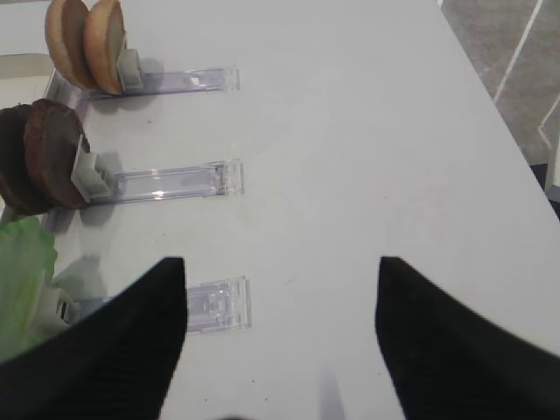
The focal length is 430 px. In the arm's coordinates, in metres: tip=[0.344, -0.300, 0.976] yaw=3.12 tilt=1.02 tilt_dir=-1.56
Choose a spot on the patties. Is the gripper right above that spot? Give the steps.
Patties: pixel (48, 167)
Where the gripper would land: (292, 415)
Offset right in the image ≈ -0.179 m
Offset up in the image ≈ 0.154 m
Image right, in the arm's axes = (cos(yaw), sin(yaw)) = (cos(3.12), sin(3.12)) = (-1.000, 0.022)
Image up, in the arm's axes = (-sin(yaw), cos(yaw)) = (-0.022, -1.000)
Move = offset right · image right + offset up · image up = -0.179 · (-1.000, 0.022) + 0.154 · (-0.022, -1.000) = (0.176, -0.158) m
New position = tip + move = (0.344, -0.300) + (0.176, -0.158) = (0.520, -0.458) m
Length of the move = √(0.176² + (-0.158)²) = 0.237 m
Lined up (within 0.02 m)? 0.237 ≥ 0.02, so no
